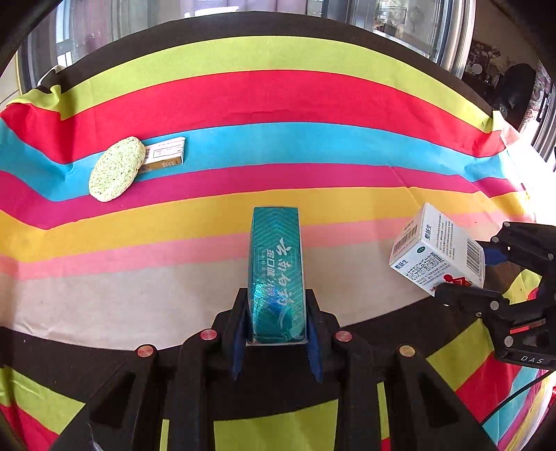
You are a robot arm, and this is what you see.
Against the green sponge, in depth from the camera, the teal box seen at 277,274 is closer.
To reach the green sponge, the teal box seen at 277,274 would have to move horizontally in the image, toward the left.
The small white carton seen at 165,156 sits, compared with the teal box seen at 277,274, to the left in the photo.
